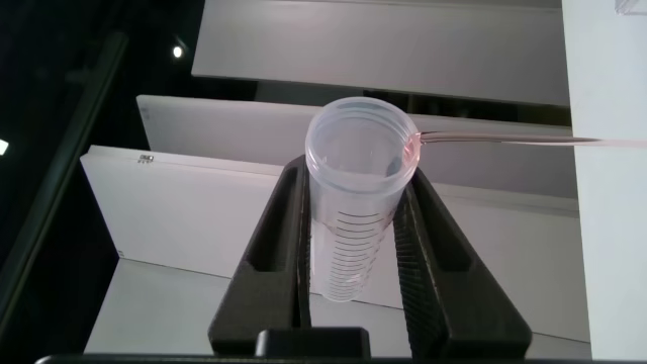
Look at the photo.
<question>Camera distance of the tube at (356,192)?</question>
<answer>about 9.5 centimetres</answer>
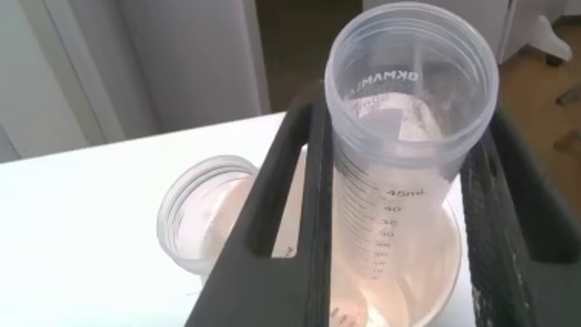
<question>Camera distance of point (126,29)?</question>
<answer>about 103.0 centimetres</answer>
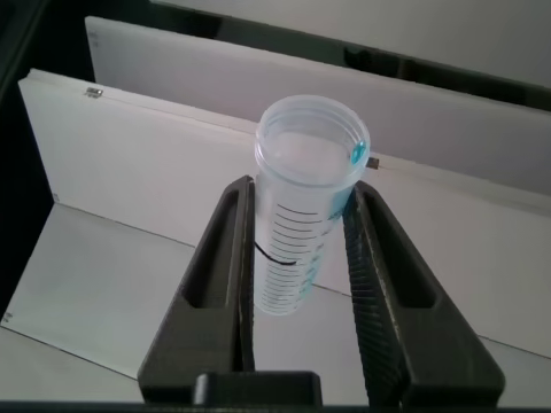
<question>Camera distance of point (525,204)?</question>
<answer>about 77.7 centimetres</answer>
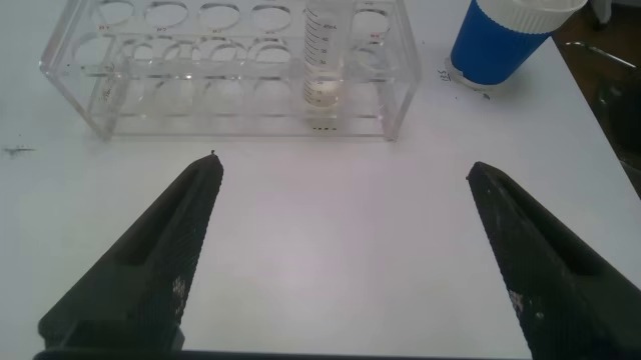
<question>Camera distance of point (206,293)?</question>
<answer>about 20.5 centimetres</answer>
